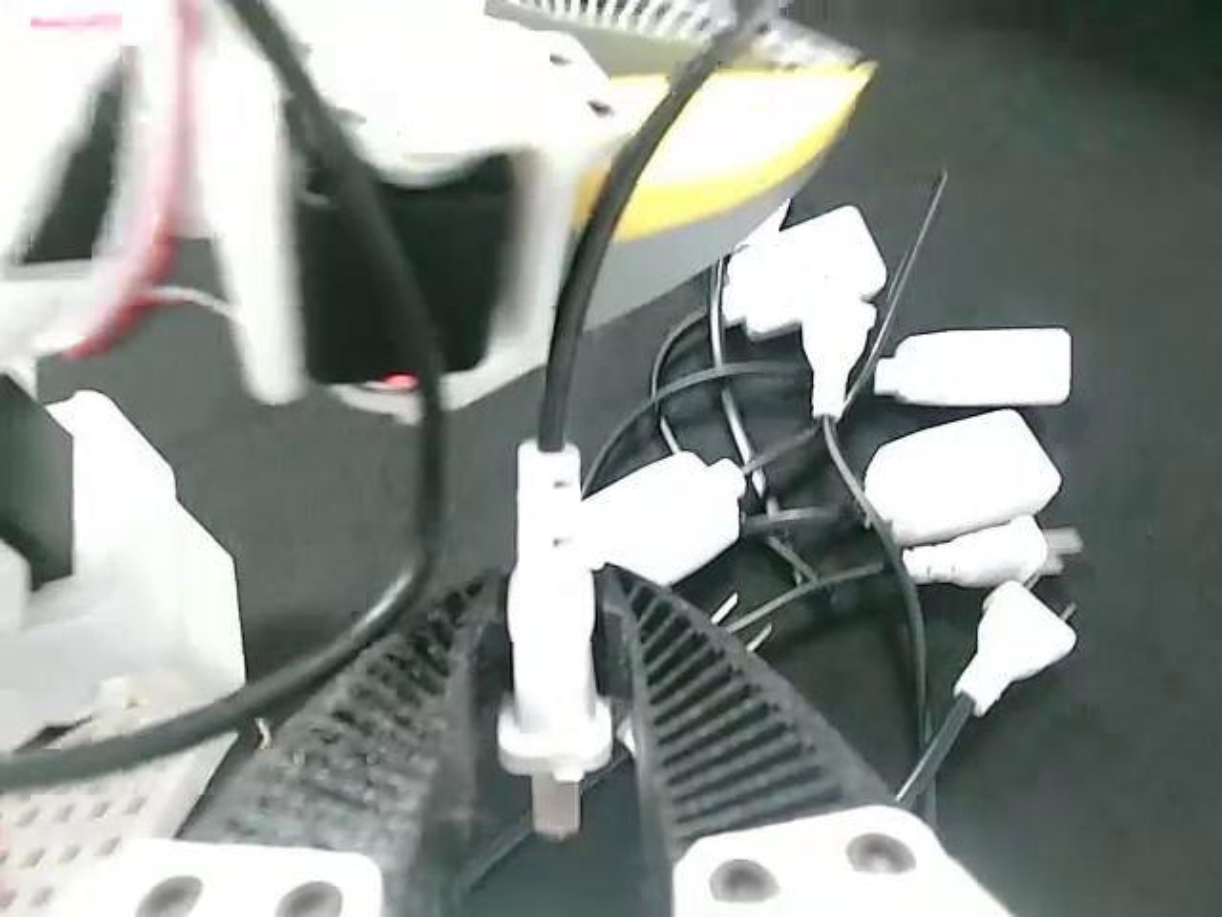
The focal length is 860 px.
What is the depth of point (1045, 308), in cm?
30.9
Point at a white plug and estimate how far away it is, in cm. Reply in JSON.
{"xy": [556, 660], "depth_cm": 11.6}
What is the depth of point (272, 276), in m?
0.091
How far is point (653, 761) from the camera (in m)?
0.088
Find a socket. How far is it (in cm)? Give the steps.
Position in the image: (959, 476)
Edge pixels: (872, 503), (1044, 453)
Span in pixels = √((1044 − 872)² + (503 − 453)²) = 179 px
Actual span ≈ 5.4 cm
Distance from the camera = focal length × actual span ÷ span in pixels = 860 × 5.4 ÷ 179 = 25.9 cm
